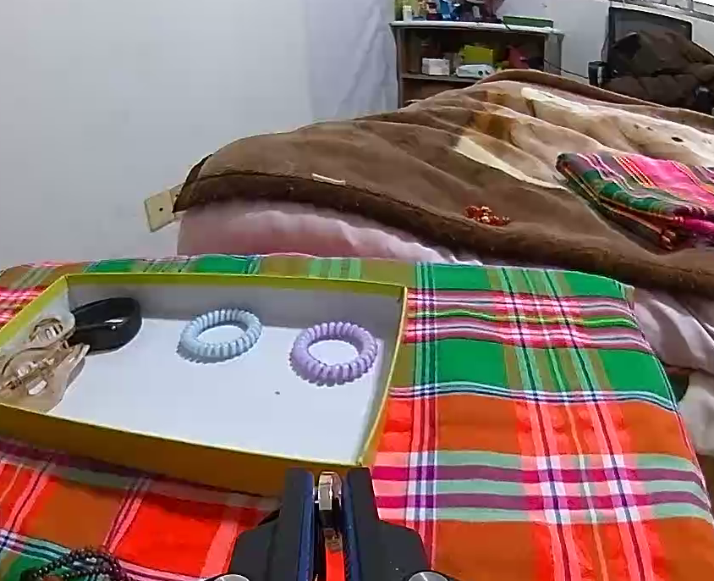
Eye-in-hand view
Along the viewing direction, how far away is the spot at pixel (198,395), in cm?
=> around 29.1 cm
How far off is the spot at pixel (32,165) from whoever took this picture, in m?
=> around 0.949 m
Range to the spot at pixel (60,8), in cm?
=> around 89.4 cm
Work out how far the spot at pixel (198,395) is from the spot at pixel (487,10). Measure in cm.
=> around 240.1 cm
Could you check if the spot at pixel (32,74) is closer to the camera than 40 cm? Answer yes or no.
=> no
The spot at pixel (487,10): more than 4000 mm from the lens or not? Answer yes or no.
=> no
